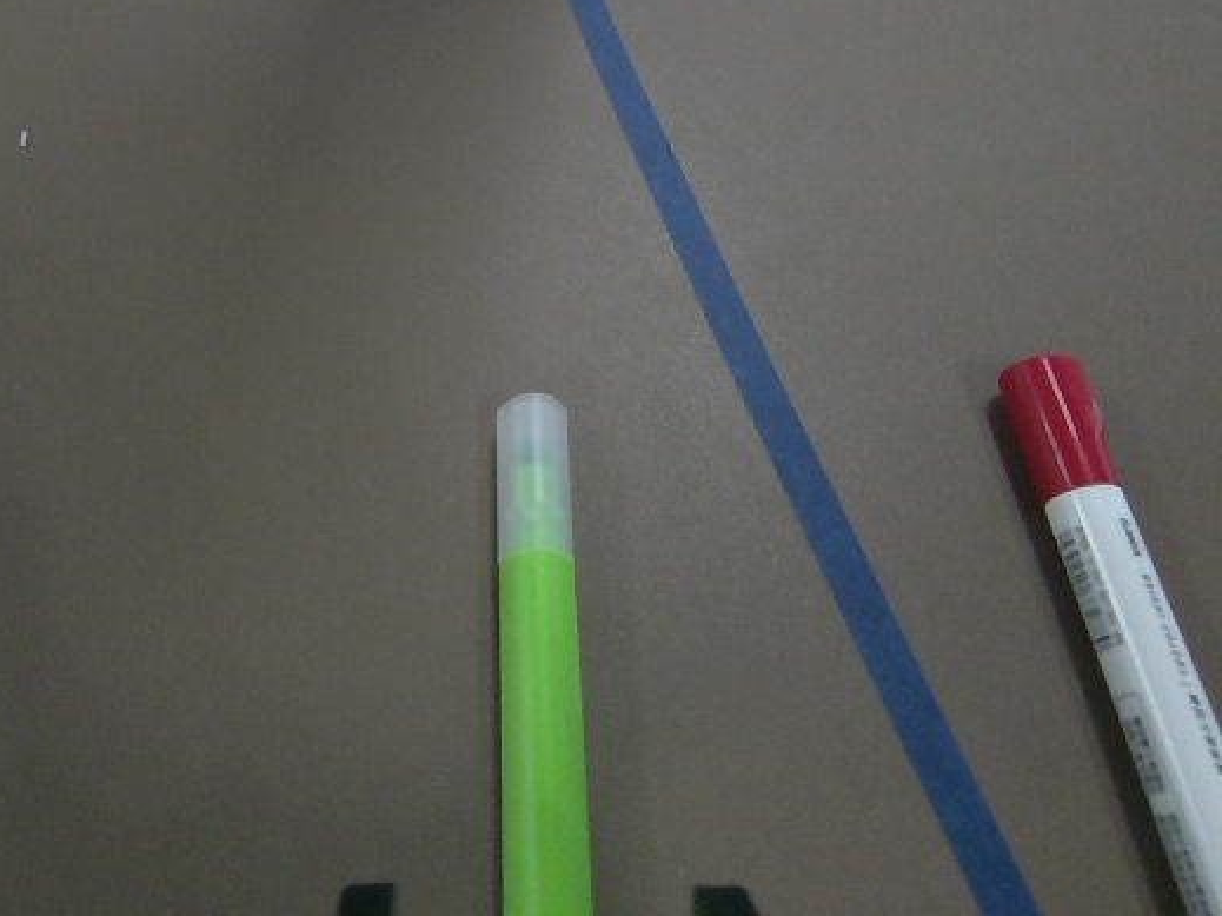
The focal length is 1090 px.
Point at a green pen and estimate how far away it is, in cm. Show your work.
Location: (545, 792)
Edge pixels: (499, 655), (577, 654)
Span in pixels = √((577 - 499)² + (655 - 654)²) = 78 px
Physical span ≈ 1.5 cm
Distance = focal length × physical span / span in pixels = 1090 × 1.5 / 78 = 21.0 cm
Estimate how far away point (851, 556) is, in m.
0.229
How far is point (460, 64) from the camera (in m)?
0.305
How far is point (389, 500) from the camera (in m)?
0.240
